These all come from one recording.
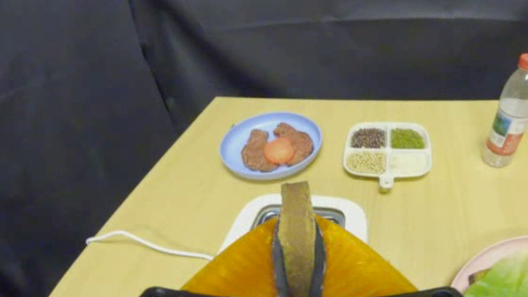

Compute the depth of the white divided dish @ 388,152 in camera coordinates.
Approximately 521 millimetres
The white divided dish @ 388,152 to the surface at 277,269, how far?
Approximately 471 millimetres
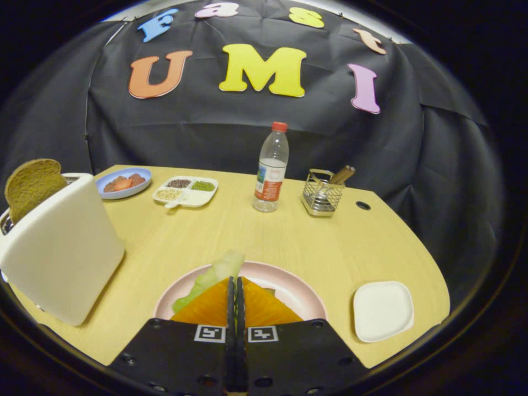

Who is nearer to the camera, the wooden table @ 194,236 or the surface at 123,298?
The surface at 123,298
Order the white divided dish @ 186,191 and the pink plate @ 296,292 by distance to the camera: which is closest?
The pink plate
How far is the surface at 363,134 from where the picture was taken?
Approximately 704 millimetres
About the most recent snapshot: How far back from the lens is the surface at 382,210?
Approximately 535 millimetres
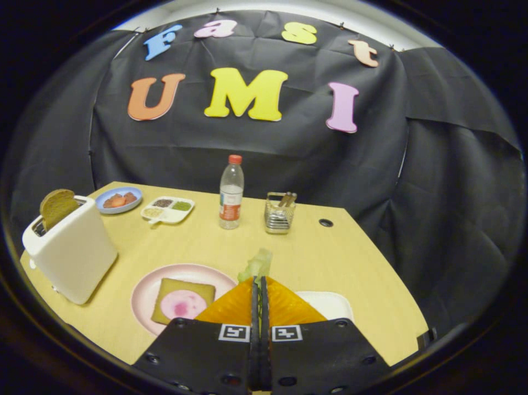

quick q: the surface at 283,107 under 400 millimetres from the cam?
No
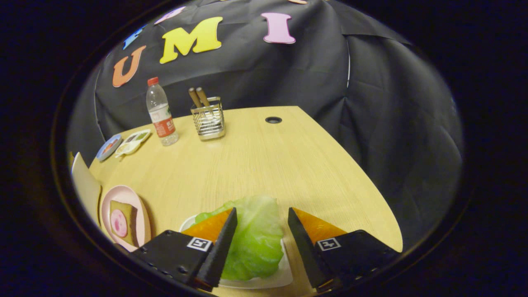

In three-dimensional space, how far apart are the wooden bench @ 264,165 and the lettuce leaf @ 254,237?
Approximately 169 millimetres
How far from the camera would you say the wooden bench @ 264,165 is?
Approximately 273 millimetres
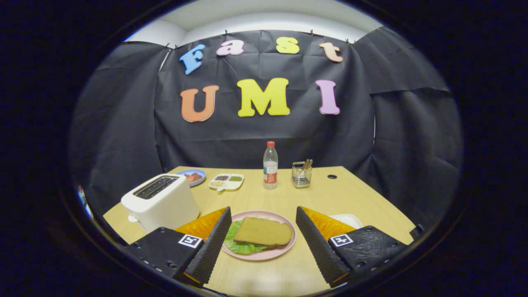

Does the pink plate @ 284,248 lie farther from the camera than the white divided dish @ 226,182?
No
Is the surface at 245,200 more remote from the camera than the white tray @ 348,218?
Yes
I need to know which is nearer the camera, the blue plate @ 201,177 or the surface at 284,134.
The blue plate @ 201,177
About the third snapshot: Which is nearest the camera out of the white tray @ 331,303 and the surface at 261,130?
The white tray @ 331,303
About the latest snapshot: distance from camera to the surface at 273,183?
Approximately 569 millimetres
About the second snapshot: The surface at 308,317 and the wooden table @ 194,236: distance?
Approximately 256 millimetres
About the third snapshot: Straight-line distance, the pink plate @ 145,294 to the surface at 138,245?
Approximately 189 millimetres
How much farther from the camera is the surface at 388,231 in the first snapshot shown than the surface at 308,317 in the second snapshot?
235 millimetres
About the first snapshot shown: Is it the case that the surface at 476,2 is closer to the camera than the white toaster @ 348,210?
No
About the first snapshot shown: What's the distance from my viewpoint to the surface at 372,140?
Approximately 558 millimetres
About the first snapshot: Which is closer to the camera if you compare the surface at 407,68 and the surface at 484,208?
The surface at 484,208
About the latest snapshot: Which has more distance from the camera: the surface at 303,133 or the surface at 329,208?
The surface at 303,133
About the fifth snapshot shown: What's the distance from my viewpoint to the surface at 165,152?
Approximately 832 millimetres
